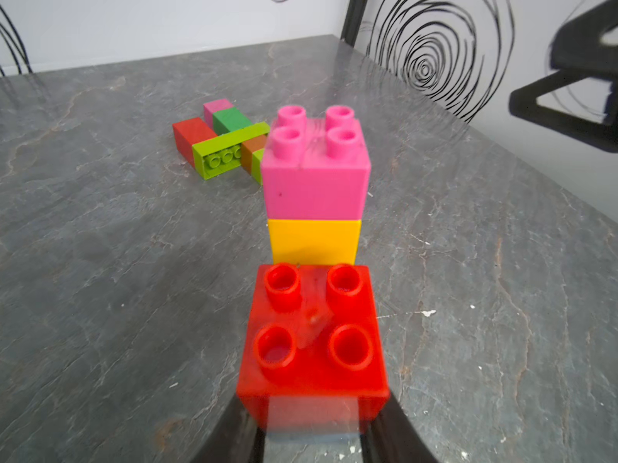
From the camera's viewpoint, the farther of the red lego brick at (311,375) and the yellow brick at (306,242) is the yellow brick.
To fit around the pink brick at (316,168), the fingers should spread 0.030 m.
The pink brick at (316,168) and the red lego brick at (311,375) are 0.049 m apart.
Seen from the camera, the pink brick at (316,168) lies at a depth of 0.072 m.
